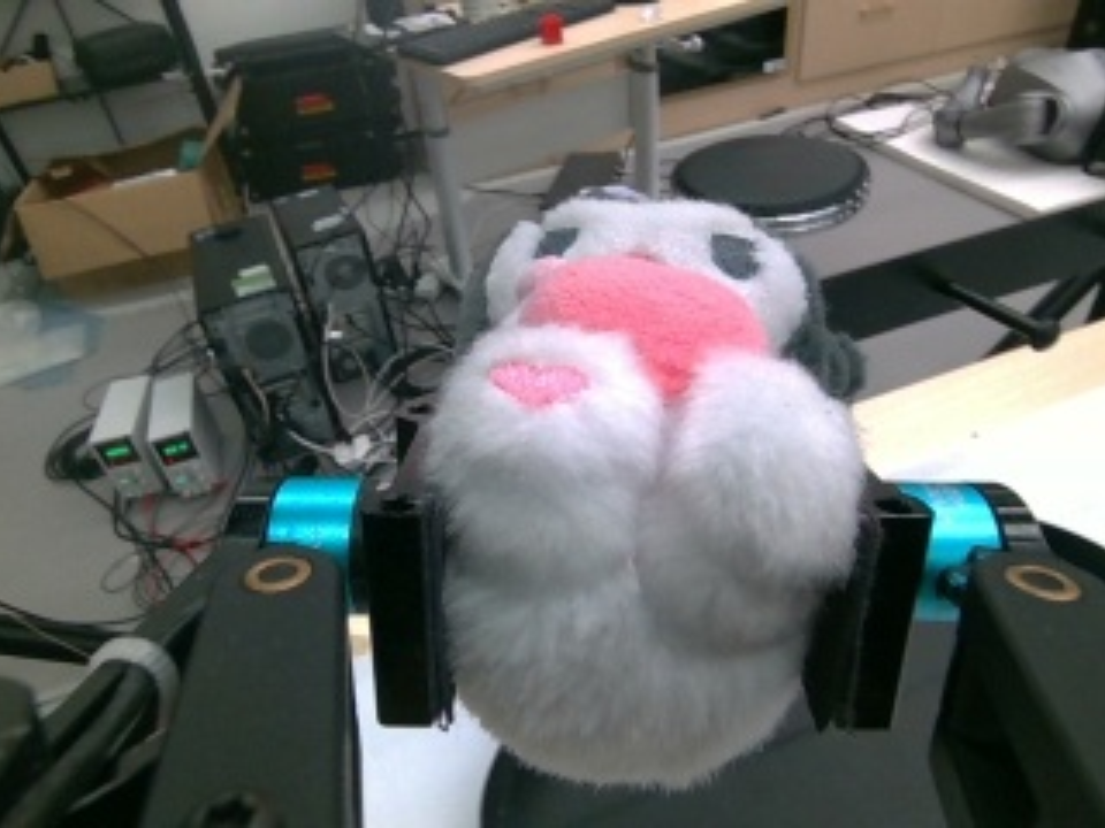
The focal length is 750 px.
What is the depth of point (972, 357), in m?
1.54
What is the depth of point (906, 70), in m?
2.79
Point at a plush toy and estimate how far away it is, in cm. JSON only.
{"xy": [647, 481], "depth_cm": 7.3}
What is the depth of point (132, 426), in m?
1.40
